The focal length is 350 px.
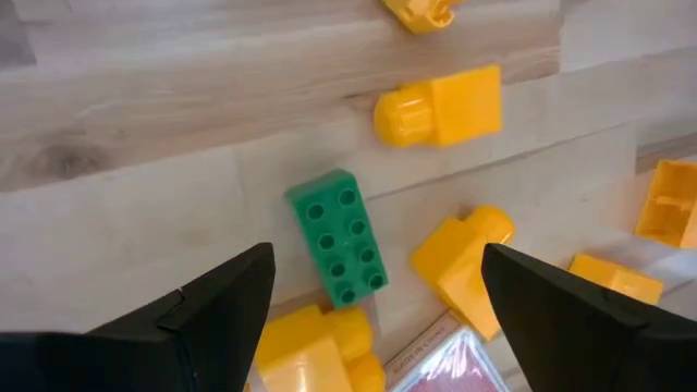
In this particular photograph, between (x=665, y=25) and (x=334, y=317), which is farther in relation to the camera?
(x=665, y=25)

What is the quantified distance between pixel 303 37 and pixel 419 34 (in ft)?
0.201

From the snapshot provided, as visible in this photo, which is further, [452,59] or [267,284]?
[452,59]

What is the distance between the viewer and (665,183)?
271mm

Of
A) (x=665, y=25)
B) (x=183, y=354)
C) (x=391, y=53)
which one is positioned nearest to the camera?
(x=183, y=354)

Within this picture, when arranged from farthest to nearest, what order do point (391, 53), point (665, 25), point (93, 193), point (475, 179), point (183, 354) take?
point (665, 25), point (475, 179), point (391, 53), point (93, 193), point (183, 354)

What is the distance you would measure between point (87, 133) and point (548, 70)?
24.5 centimetres

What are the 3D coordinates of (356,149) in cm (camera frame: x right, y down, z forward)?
(0.3, -2.6, 18.3)

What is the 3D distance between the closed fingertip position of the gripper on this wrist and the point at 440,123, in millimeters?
81

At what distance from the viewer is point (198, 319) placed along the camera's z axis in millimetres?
63

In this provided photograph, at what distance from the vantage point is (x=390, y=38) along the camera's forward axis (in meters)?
0.175

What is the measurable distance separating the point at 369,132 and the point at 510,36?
0.101 metres

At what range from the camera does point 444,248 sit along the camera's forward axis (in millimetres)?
197

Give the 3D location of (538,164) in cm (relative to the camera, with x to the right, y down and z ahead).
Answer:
(12.4, -2.3, 23.1)

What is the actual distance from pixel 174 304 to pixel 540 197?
23.8cm

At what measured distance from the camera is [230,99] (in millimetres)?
156

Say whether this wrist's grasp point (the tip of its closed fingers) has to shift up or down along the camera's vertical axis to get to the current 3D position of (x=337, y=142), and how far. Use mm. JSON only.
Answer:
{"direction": "up", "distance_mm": 48}

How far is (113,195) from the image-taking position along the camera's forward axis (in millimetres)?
149

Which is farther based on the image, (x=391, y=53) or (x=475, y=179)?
(x=475, y=179)

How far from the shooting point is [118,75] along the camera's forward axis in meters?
0.139

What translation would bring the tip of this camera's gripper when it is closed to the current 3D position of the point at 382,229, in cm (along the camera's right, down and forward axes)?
(0.8, -0.2, 9.1)

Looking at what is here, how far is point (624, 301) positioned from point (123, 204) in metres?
0.174

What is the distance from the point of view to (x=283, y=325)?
184mm

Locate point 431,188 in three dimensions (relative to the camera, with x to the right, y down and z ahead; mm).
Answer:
(47, -6, 205)

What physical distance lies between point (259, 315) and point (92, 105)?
11.4 centimetres

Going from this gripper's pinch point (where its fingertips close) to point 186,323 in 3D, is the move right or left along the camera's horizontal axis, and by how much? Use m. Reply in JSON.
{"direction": "left", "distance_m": 0.038}

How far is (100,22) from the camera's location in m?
0.133
